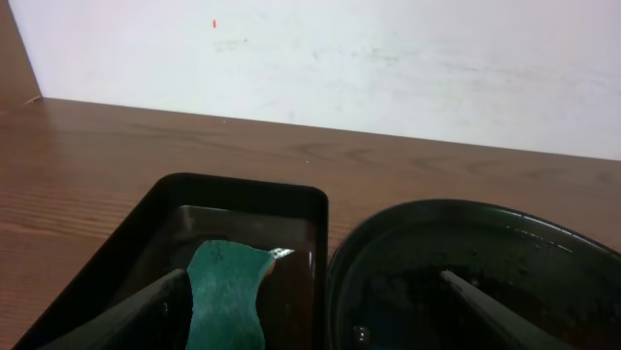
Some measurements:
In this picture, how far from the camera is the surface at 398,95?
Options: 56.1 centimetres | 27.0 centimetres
56.1 centimetres
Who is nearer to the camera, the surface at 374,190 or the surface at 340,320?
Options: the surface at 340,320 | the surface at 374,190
the surface at 340,320
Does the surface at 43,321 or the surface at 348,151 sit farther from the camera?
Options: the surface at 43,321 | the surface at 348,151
the surface at 348,151
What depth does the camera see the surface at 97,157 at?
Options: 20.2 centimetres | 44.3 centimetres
44.3 centimetres
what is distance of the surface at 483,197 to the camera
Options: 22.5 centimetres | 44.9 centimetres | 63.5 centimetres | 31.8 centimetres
44.9 centimetres
